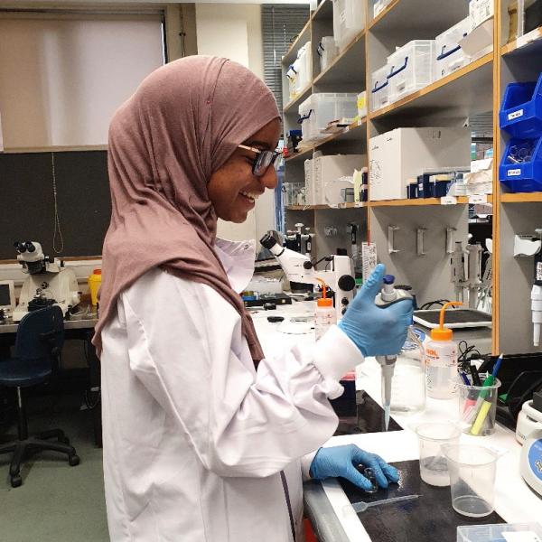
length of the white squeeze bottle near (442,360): 0.22 meters
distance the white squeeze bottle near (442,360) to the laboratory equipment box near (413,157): 0.72 meters
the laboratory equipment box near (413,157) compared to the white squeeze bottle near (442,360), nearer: the white squeeze bottle
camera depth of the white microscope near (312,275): 2.46 meters
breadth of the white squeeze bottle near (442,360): 0.07 meters
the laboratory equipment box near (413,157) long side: 0.32 meters
